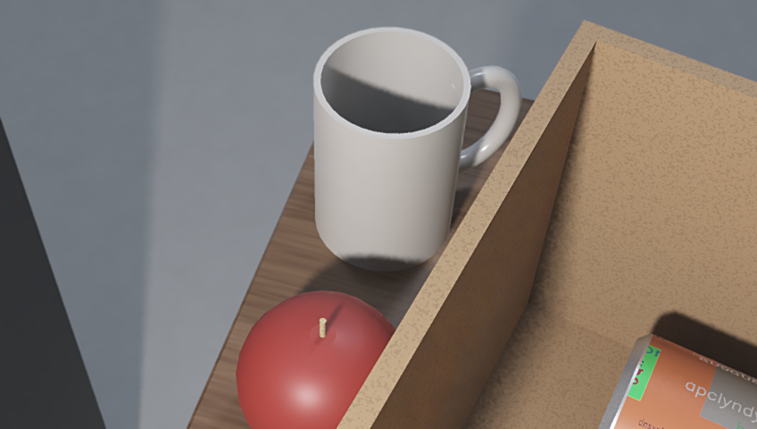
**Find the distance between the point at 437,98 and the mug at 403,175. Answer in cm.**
5.8

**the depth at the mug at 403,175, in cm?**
47.2

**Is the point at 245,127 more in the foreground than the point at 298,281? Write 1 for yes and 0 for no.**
0

